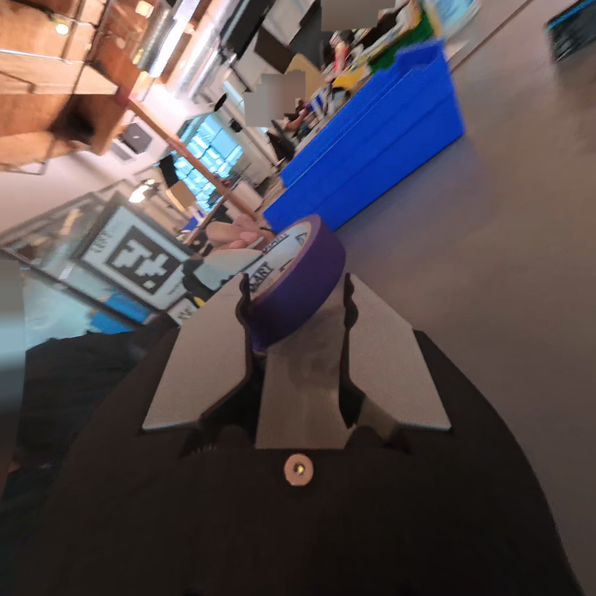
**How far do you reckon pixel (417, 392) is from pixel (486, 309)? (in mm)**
139mm

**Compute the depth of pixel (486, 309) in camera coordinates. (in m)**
0.169m

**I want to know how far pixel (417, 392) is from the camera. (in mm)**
69mm

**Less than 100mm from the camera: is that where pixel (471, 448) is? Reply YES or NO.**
YES

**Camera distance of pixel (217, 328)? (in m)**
0.091m

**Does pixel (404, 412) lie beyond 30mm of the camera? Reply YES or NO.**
YES

